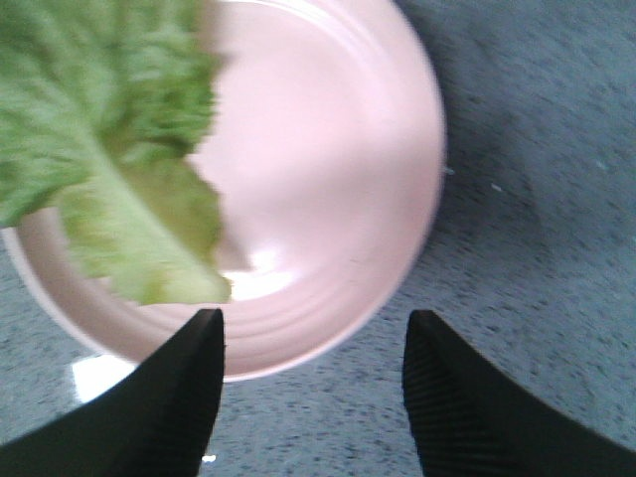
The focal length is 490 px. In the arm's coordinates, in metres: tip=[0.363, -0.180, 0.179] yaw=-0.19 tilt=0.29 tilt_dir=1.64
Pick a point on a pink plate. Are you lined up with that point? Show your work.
Pink plate: at (323, 153)
Going straight down, the gripper lands at: (330, 268)
Offset right in the image ≈ -0.005 m
Offset up in the image ≈ 0.053 m
Image right, in the arm's axes = (cos(yaw), sin(yaw)) = (cos(-0.19), sin(-0.19)) = (0.982, -0.189)
Image up, in the arm's axes = (-sin(yaw), cos(yaw)) = (0.189, 0.982)
Move = offset right × image right + offset up × image up = -0.005 × (0.982, -0.189) + 0.053 × (0.189, 0.982) = (0.005, 0.053) m
New position = tip + move = (0.363, -0.180) + (0.005, 0.053) = (0.368, -0.127) m
Length of the move = √(0.005² + 0.053²) = 0.053 m
Lined up (within 0.02 m)? 0.053 ≥ 0.02, so no
